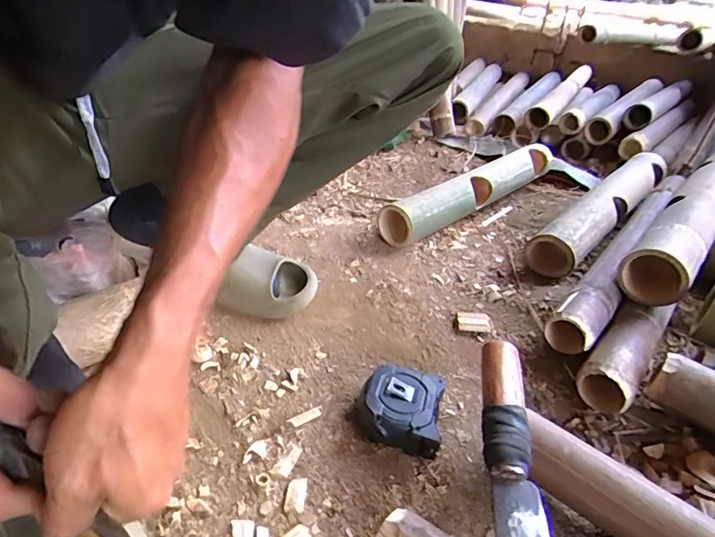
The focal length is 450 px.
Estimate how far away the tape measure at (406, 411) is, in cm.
45.1
